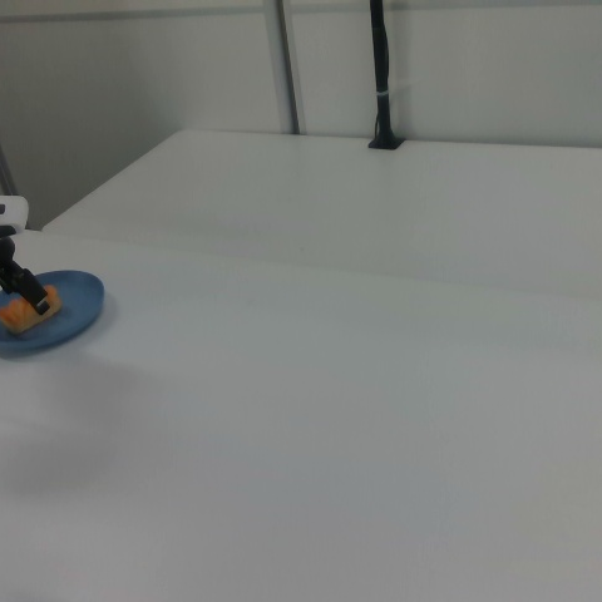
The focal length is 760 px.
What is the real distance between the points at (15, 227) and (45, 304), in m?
0.17
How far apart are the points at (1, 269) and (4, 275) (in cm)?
2.8
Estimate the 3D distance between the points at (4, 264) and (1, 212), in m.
0.09
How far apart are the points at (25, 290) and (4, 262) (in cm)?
5.3
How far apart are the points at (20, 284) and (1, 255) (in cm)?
5.2
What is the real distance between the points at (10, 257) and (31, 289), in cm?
5.9
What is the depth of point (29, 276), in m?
1.20
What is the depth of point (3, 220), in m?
1.13
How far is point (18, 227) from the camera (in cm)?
114.0
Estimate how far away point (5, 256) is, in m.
1.19
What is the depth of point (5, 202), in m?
1.16
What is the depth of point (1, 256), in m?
1.19
